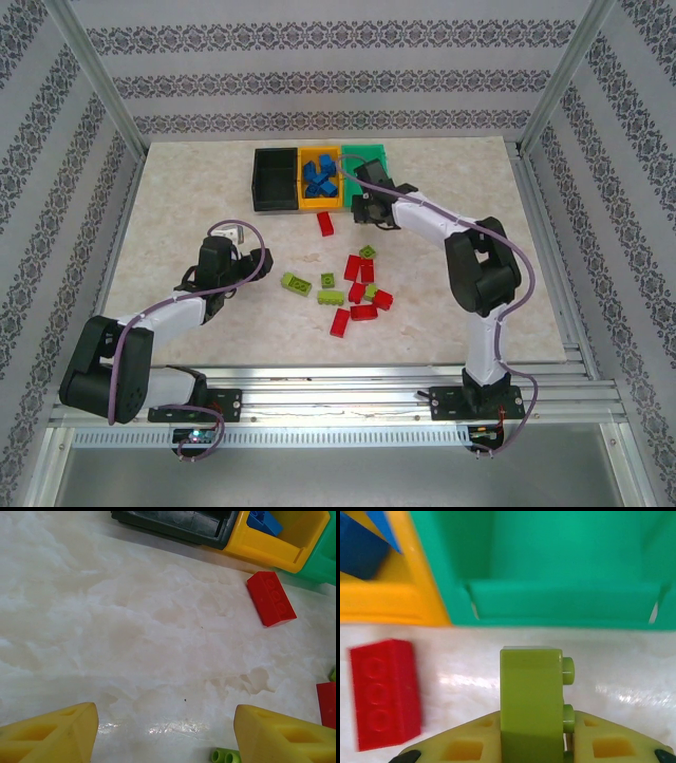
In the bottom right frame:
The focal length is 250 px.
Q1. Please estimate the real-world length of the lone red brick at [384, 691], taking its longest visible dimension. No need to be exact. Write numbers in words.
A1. six centimetres

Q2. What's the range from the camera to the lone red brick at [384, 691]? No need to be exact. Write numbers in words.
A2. fifteen centimetres

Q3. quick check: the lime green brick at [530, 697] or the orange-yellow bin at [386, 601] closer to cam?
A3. the lime green brick

